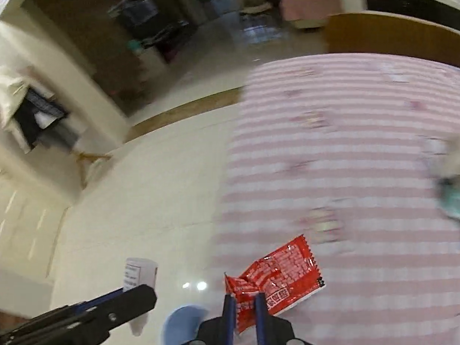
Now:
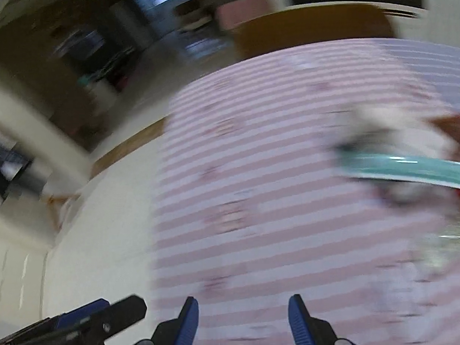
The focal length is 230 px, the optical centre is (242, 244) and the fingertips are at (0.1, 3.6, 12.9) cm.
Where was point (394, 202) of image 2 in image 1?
out of view
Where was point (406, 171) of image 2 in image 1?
out of view
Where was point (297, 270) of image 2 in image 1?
[386, 301]
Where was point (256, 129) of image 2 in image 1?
[349, 132]
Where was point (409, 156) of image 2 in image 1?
out of view
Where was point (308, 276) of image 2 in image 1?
[395, 310]
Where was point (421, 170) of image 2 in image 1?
out of view
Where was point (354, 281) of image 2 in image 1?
[435, 324]
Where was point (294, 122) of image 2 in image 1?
[388, 136]
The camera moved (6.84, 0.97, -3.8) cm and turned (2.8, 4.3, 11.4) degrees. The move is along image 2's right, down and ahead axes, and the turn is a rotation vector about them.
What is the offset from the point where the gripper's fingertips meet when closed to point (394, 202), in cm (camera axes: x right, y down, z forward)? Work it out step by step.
In image 1: out of view, so can't triangulate
Depth by eye ≈ 19.1 cm
Right of the camera ≈ 15.3 cm
Down from the camera ≈ -4.3 cm
Offset = (right, down, depth) - fingertips = (15.3, -4.3, 19.1) - (0.1, 3.6, 12.9) = (15.2, -7.9, 6.2) cm
If I closed now, would that point be between the fingertips? no
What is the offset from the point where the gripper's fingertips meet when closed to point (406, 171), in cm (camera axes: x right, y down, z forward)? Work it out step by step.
In image 1: out of view, so can't triangulate
Depth by eye ≈ 17.4 cm
Right of the camera ≈ 16.1 cm
Down from the camera ≈ -7.2 cm
Offset = (right, down, depth) - fingertips = (16.1, -7.2, 17.4) - (0.1, 3.6, 12.9) = (16.0, -10.8, 4.5) cm
If I closed now, would that point be between the fingertips? no
